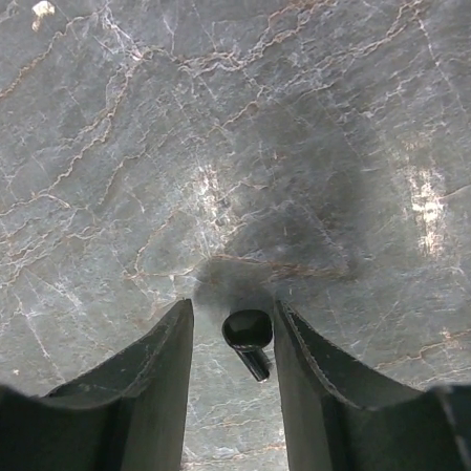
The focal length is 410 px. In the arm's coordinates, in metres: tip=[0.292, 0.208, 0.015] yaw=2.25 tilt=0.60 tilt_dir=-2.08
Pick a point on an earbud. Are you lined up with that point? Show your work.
Earbud: at (250, 337)
Spot straight below the gripper: (238, 302)
Error right in the picture ≈ 0.006 m
Error up in the picture ≈ -0.010 m
Picture right, in the arm's axes = (cos(yaw), sin(yaw)) = (cos(2.25), sin(2.25)) = (-0.628, 0.778)
Picture up, in the arm's axes = (-sin(yaw), cos(yaw)) = (-0.778, -0.628)
Move = error right * picture right + error up * picture up = 0.006 * (-0.628, 0.778) + (-0.010) * (-0.778, -0.628) = (0.004, 0.011) m
New position = tip + move = (0.292, 0.208) + (0.004, 0.011) = (0.296, 0.219) m
Length of the move = sqrt(0.004^2 + 0.011^2) = 0.012 m
Lined up (within 0.02 m)? 0.012 < 0.02, so yes
